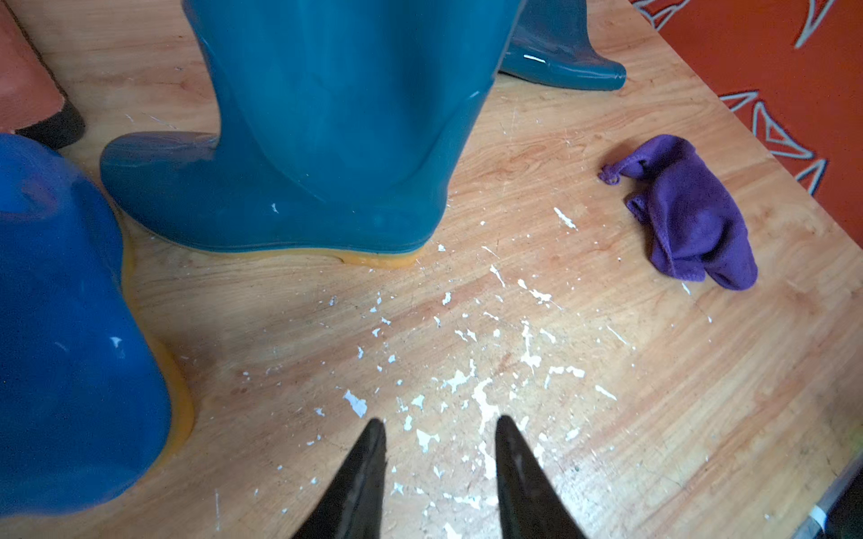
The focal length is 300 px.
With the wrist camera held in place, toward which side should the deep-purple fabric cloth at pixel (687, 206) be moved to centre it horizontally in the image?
left

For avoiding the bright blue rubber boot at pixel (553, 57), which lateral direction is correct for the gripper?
left

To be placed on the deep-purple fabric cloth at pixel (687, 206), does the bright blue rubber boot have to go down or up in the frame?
down

